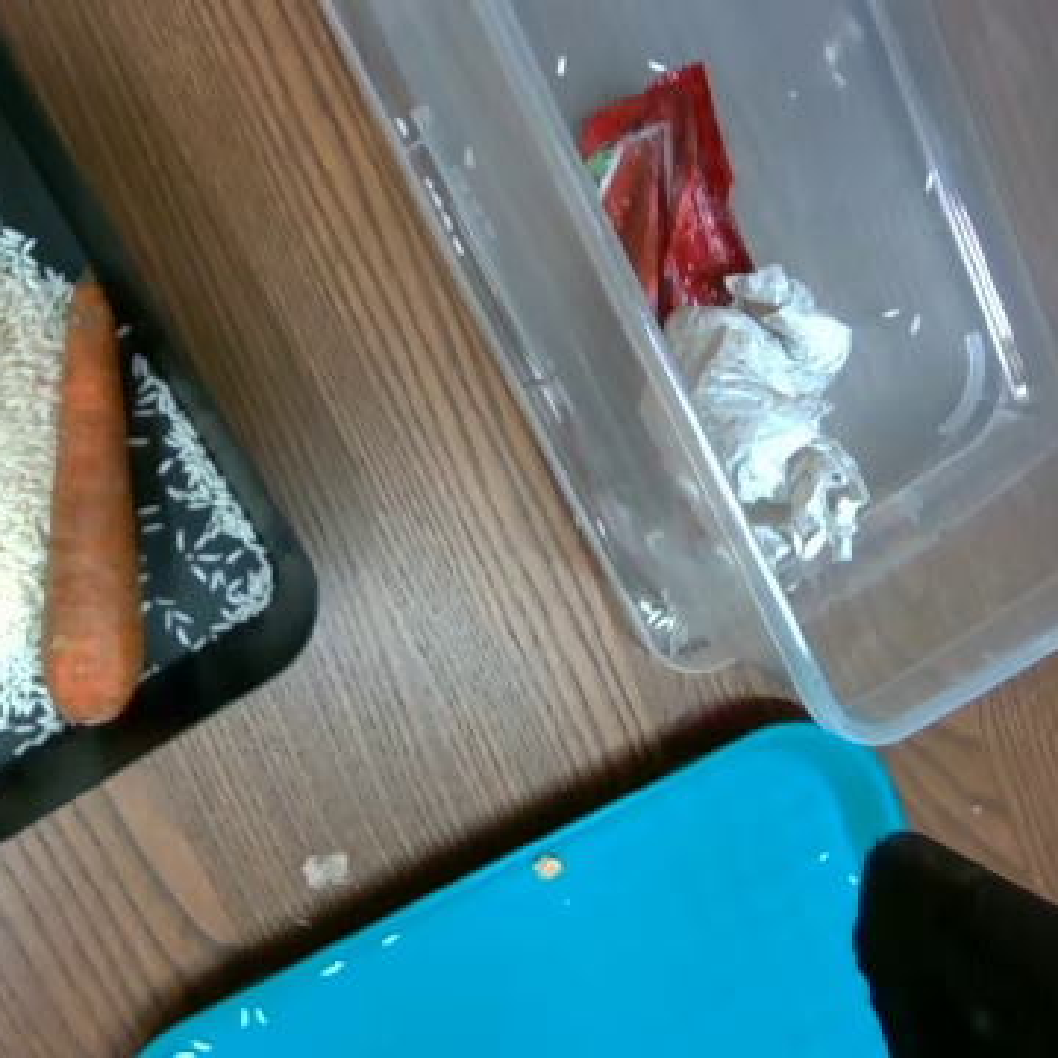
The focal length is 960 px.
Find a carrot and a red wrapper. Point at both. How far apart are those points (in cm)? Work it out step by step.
Carrot: pixel (95, 621), depth: about 26.4 cm
Red wrapper: pixel (656, 160), depth: about 29.0 cm
Difference in the image plane: about 21.3 cm
Depth difference = 29.0 - 26.4 = 2.6 cm
Straight-line distance = sqrt(difference in the image plane^2 + depth difference^2) = sqrt(21.3^2 + 2.6^2) = 21.5 cm
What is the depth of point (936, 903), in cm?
8.3
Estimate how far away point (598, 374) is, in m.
0.305
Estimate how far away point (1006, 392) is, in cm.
35.4
